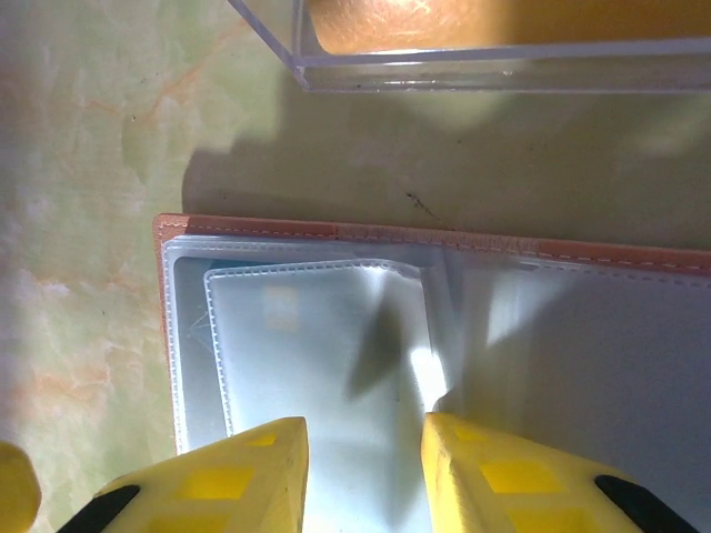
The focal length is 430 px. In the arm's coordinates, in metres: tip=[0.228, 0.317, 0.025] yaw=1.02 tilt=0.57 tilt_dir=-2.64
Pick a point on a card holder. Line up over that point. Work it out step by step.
Card holder: pixel (622, 366)
Going straight down, the gripper lands at: (376, 426)
Error right in the image ~ 0.047 m
Error up in the image ~ 0.019 m
Image right, in the arm's axes = (cos(yaw), sin(yaw)) = (cos(1.02), sin(1.02)) = (0.523, 0.852)
Image up, in the arm's axes = (-sin(yaw), cos(yaw)) = (-0.852, 0.523)
Move = error right * image right + error up * image up = 0.047 * (0.523, 0.852) + 0.019 * (-0.852, 0.523) = (0.008, 0.050) m
Target = tip + move = (0.228, 0.317) + (0.008, 0.050) = (0.236, 0.367) m
Length of the move = sqrt(0.008**2 + 0.050**2) = 0.051 m
Lined up before the move (within 0.02 m)? 0.051 >= 0.02, so no
